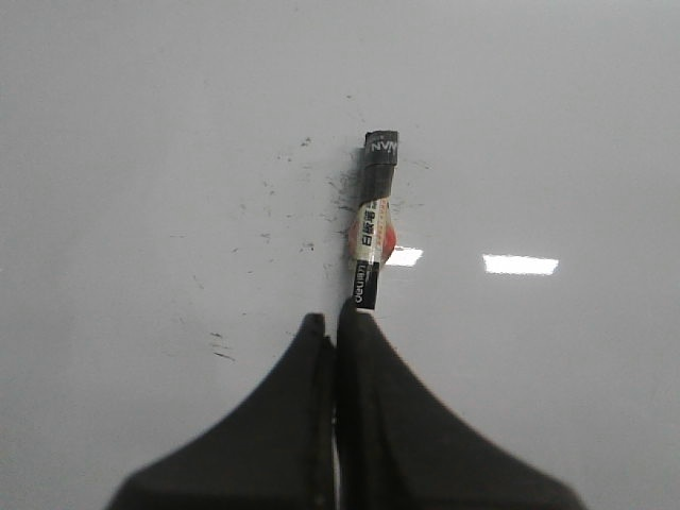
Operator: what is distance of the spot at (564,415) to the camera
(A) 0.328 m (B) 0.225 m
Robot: (A)
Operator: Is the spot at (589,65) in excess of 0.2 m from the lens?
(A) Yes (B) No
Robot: (A)
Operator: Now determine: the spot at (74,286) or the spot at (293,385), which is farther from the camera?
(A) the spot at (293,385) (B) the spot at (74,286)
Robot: (B)
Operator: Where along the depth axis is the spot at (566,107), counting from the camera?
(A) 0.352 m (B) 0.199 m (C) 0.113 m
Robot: (A)
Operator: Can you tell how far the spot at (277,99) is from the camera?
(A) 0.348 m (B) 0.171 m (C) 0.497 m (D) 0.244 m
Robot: (A)
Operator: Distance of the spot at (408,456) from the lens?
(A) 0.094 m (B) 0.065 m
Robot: (B)
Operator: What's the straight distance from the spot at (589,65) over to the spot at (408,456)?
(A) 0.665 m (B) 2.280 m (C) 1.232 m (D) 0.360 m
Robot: (D)
